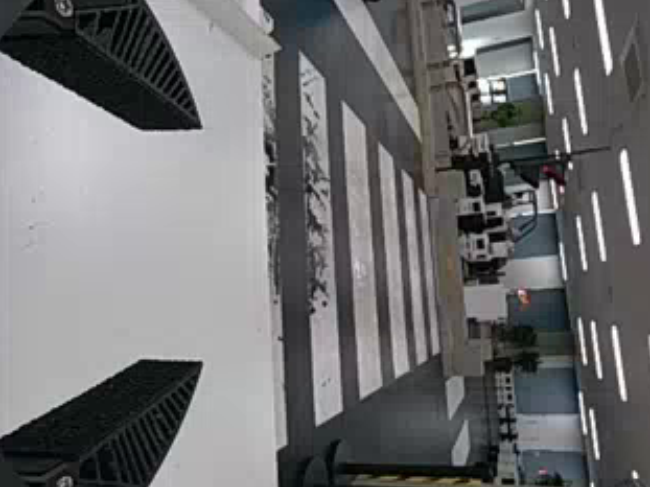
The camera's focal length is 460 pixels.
(1) Which one is closer to the lens, the point at (x=295, y=272) or the point at (x=619, y=281), in this image?
Solution: The point at (x=295, y=272)
(2) Estimate the camera's range to the point at (x=577, y=164). No need to be exact.
Solution: ~8.9 m
(3) What is the depth value of the point at (x=479, y=220)? No need to be exact.
Solution: ~9.0 m
(4) the depth at the point at (x=289, y=99)? No need to be exact.
Solution: ~2.7 m
(5) please estimate depth for the point at (x=452, y=356)
No need to be exact.
Solution: ~6.4 m
(6) How far does the camera sit from the point at (x=47, y=358)? No need to be exact.
Solution: ~0.4 m
